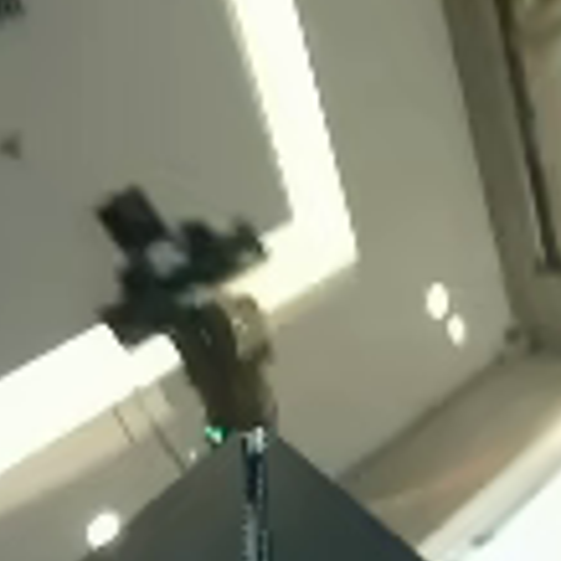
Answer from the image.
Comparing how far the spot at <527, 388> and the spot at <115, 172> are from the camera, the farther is the spot at <527, 388>.
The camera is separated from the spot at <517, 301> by 614 mm.
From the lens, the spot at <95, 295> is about 446 mm away.
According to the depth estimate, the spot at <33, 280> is 428 mm from the camera.
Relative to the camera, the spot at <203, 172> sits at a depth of 475 mm.
